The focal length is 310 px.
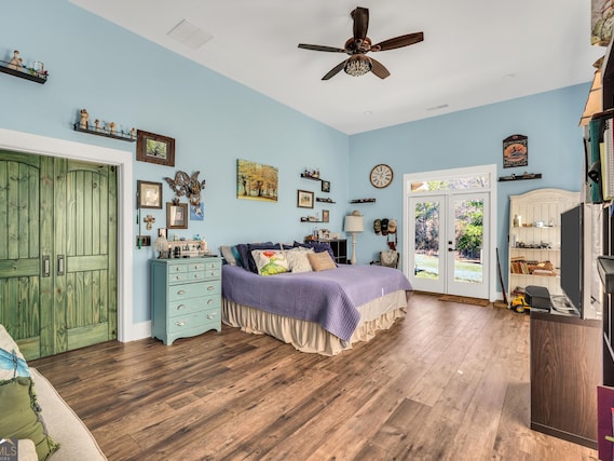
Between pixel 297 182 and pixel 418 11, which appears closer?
pixel 418 11

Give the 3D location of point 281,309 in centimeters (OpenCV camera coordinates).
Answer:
(-29, 86, 342)

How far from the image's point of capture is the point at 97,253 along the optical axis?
3.27 metres

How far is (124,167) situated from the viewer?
10.9 feet

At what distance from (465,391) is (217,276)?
273 cm

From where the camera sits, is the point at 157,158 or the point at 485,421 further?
the point at 157,158

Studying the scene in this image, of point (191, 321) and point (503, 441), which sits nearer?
point (503, 441)

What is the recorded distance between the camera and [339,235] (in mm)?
6663

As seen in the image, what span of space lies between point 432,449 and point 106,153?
12.2 ft

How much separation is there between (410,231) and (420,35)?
4025 millimetres

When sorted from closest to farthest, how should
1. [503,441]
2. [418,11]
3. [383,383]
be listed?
[503,441] → [383,383] → [418,11]

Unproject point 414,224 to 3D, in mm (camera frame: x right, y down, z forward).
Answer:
(2121, -129, 6301)

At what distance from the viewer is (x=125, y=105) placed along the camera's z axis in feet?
10.9

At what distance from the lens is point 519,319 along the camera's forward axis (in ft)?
14.6

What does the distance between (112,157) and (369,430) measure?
3395 mm

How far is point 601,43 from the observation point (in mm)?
1367

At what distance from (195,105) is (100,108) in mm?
1175

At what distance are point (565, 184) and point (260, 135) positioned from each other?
185 inches

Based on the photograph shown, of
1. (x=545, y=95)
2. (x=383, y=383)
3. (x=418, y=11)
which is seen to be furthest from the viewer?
(x=545, y=95)

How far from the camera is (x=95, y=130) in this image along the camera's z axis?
3043 mm

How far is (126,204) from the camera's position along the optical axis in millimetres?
3335

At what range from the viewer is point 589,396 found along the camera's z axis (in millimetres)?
1859

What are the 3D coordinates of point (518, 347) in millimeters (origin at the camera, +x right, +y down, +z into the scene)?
(2212, 1223, 3388)
